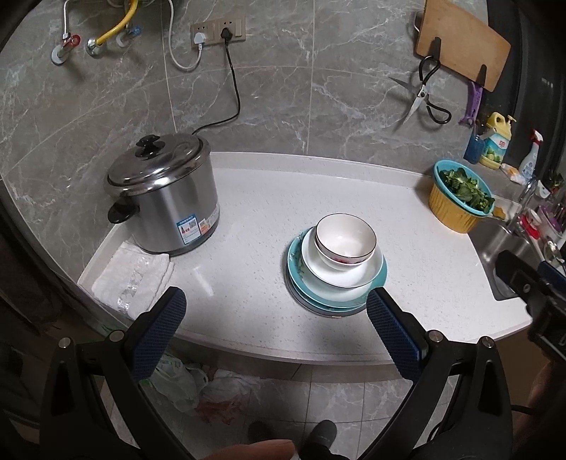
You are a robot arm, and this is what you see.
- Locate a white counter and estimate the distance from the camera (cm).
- column 255, row 219, 56.8 centimetres
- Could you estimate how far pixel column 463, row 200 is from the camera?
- about 46.8 centimetres
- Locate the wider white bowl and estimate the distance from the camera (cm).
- column 339, row 277, 38.3 centimetres
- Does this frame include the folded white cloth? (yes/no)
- yes
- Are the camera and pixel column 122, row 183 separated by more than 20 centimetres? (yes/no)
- yes
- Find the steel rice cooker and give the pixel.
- column 162, row 197
